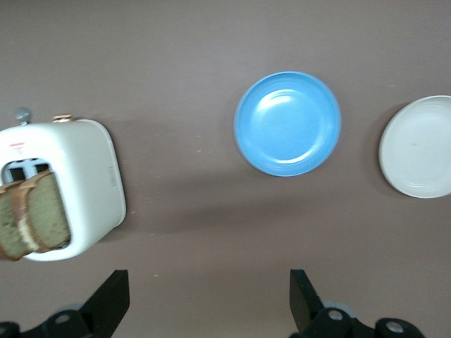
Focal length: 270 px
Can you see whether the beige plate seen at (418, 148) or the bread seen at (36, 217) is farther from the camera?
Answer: beige plate
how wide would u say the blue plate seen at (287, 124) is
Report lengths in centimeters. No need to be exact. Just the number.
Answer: 20
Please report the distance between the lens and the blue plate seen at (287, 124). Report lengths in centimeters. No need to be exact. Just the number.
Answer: 53
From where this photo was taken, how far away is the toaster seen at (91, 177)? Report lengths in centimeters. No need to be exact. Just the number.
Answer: 46
